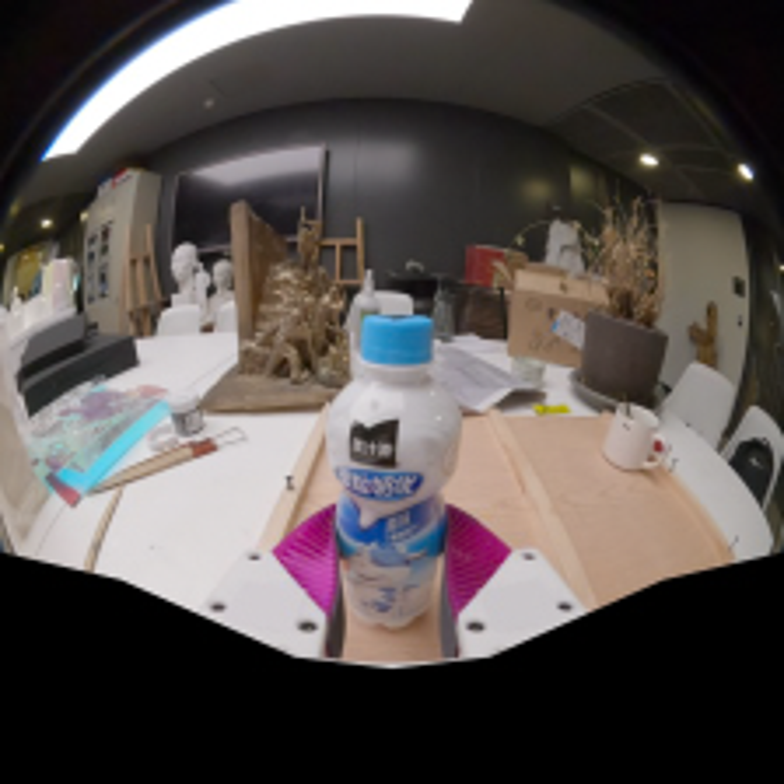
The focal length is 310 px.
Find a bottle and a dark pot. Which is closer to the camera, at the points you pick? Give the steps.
Bottle: at (393, 435), depth ≈ 9.8 cm
Dark pot: at (621, 362), depth ≈ 49.7 cm
Compare the depths: 9.8 < 49.7
Closer to the camera: bottle
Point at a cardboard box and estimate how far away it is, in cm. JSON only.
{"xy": [537, 299], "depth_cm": 81.3}
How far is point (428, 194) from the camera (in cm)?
215.0
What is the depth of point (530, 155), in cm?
200.2
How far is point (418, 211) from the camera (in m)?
2.204
